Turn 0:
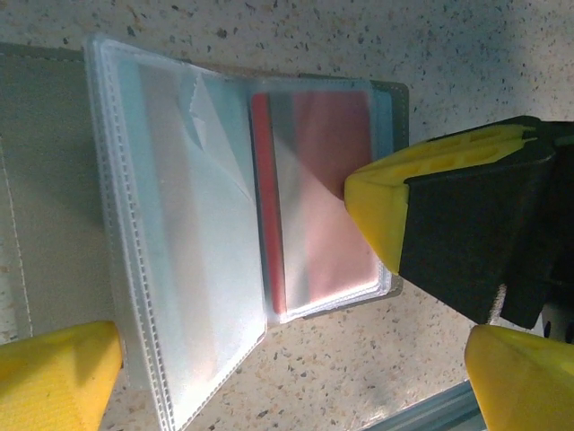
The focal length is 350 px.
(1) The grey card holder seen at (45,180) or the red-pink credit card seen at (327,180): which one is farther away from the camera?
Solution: The red-pink credit card.
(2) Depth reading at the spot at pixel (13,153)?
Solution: 4.0 in.
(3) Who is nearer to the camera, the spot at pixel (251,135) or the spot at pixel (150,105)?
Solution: The spot at pixel (150,105).
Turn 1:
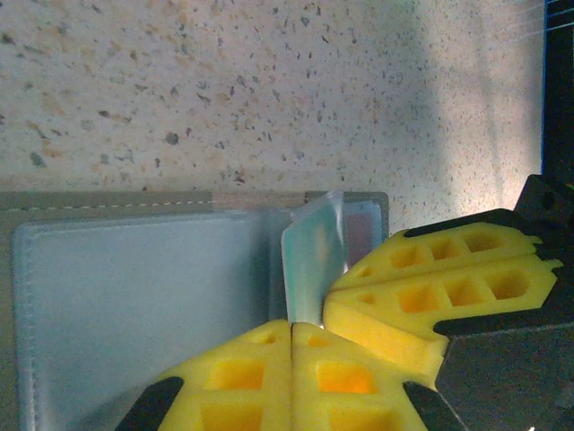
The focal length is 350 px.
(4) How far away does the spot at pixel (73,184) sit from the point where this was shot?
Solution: 3.0 in.
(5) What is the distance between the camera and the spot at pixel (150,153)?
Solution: 3.5 in.
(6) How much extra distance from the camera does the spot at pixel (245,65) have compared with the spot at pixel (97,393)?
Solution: 1.2 in.
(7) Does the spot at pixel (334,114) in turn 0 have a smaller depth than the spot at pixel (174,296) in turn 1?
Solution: No.
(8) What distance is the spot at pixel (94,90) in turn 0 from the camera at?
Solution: 2.9 in.
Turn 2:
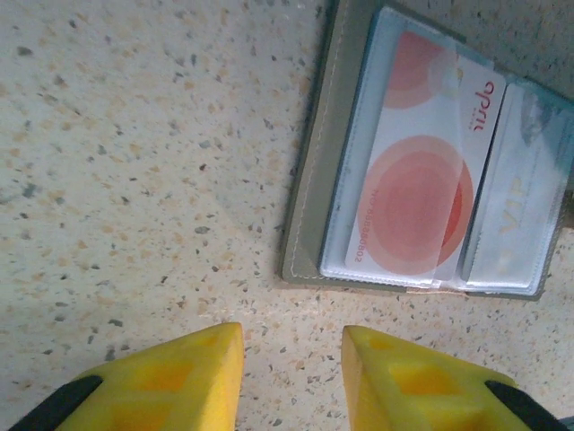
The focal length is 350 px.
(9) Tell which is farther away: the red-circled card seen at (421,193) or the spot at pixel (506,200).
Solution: The spot at pixel (506,200).
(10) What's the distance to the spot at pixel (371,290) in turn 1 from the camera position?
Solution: 4.2 in.
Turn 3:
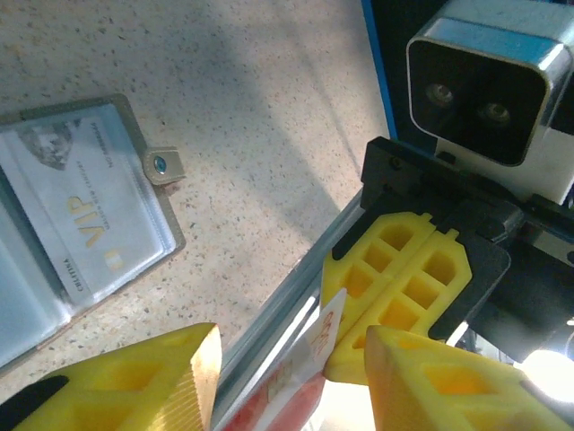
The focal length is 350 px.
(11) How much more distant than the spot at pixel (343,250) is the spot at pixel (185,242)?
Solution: 4.1 in.
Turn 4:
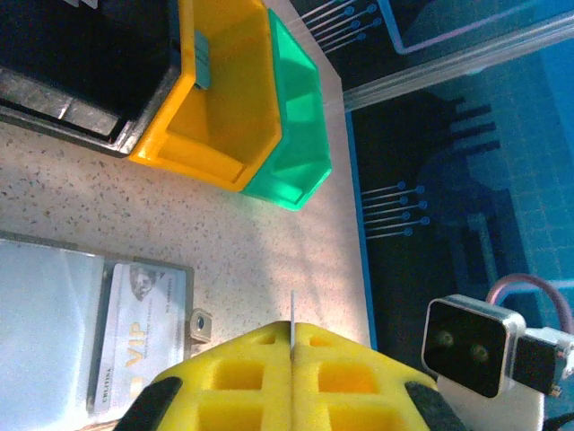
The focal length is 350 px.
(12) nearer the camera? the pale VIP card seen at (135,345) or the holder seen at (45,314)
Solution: The holder.
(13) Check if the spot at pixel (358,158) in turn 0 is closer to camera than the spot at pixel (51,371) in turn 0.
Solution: No.
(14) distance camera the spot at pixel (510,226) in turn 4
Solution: 26.8 in.
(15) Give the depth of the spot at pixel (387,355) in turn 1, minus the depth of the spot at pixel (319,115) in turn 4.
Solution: -13.0 in.
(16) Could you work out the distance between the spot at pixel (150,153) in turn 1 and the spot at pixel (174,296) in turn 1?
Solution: 1.5 in.
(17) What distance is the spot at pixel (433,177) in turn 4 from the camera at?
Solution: 30.7 in.
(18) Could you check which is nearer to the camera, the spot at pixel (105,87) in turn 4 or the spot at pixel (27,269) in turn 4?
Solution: The spot at pixel (27,269) in turn 4.
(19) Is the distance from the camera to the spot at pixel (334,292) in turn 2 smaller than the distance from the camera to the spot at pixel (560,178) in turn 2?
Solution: Yes.
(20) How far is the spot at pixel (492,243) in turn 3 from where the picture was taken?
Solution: 4.7 in.
